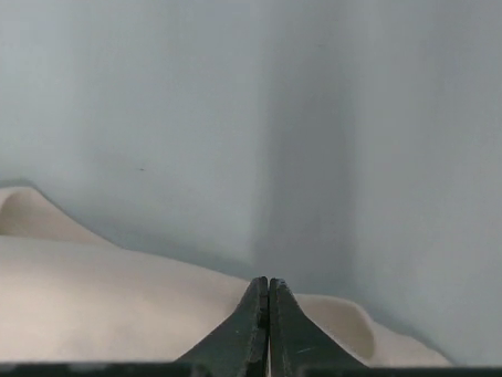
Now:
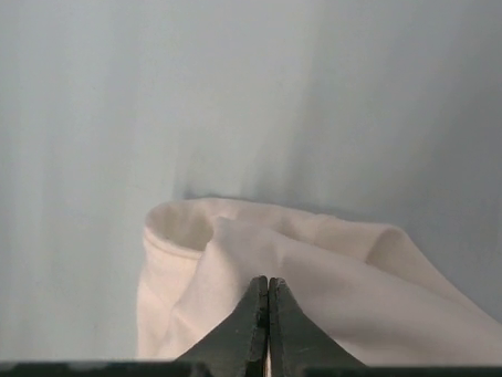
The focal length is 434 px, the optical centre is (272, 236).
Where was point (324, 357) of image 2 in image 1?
on the gripper
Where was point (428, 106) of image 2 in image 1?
[21, 71]
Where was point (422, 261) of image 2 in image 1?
[54, 209]
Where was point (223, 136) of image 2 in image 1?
out of view
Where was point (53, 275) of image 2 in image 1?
out of view
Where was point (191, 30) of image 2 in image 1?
out of view
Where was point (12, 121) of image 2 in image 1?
out of view
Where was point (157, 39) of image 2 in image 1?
out of view
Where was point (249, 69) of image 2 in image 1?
out of view
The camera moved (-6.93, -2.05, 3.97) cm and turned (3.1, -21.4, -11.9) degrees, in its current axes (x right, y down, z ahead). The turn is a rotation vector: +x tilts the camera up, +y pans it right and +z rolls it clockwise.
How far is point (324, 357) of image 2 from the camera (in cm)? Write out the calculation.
In image 1: it moves with the camera, so can't triangulate
Depth by eye ~ 8.0 cm
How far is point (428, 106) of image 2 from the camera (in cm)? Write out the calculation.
In image 1: (21, 71)
Lens distortion: small
Corrected for the turn = (21, 71) rotated by (-3.1, 21.4, 11.9) degrees = (238, 88)
Disparity in x = 238 - 428 = -190 px
Pixels from centre = 238 - 272 = -34 px
Depth = (focal length * move right - pixels from centre * move ahead) / disparity = (434 * (-6.93) - (-34) * 3.97) / (-190) = (-3007.62 - (-134.98)) / (-190) = -2872.64 / (-190) = 15.1 cm
